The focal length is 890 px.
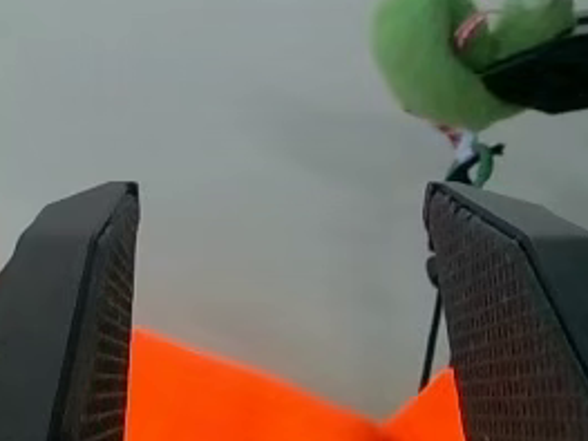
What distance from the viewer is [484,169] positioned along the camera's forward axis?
33.2 cm

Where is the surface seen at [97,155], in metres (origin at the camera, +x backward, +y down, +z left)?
(-0.305, -0.023, 0.069)

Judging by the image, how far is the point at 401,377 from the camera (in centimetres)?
26.9

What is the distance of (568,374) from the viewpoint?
7.1 centimetres

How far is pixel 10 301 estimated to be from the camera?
0.072 metres

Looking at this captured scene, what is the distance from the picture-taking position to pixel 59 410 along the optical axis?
0.063m

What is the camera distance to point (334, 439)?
241 mm

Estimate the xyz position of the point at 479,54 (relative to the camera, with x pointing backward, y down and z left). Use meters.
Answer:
(-0.282, -0.052, -0.058)

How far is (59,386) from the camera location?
0.064 metres

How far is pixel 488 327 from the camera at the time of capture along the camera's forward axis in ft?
0.289

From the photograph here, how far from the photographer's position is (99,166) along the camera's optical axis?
0.987ft
